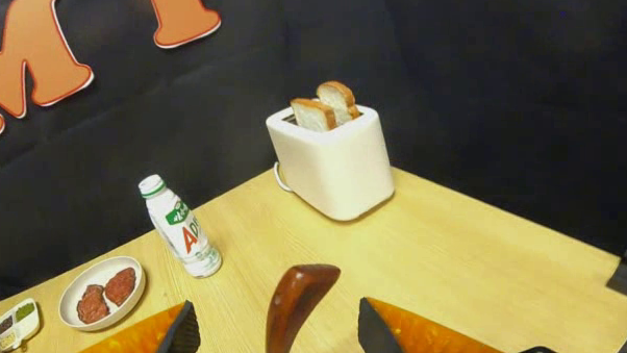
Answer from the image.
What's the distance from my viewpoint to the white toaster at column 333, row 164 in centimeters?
45.1
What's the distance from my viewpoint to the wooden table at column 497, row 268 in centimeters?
34.1
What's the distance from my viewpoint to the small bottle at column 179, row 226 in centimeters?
44.3
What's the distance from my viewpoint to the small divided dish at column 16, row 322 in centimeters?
42.1
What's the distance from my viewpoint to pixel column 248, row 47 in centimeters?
71.9
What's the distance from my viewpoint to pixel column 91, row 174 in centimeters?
63.7
